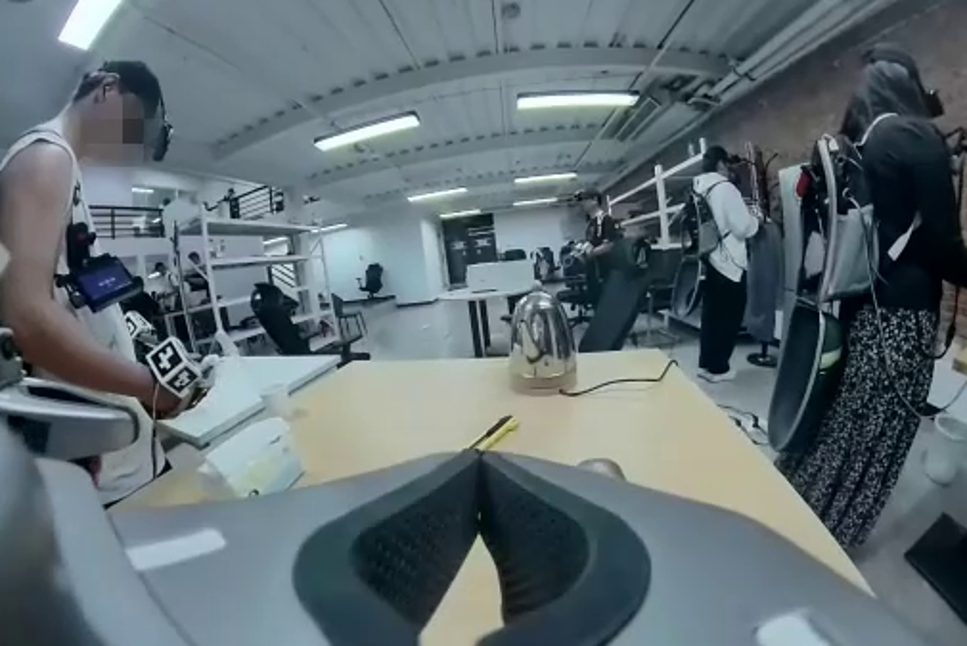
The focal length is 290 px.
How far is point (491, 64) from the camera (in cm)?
207.2
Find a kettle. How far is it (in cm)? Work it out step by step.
Pixel: (540, 359)
Edges: (542, 290), (542, 388)
Span in the image = 388 − 290 = 98 px
True span ≈ 21.1 cm
Depth = focal length × true span / span in the image = 290 × 21.1 / 98 = 62.4 cm
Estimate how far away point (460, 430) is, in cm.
51.0
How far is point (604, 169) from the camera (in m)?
4.583
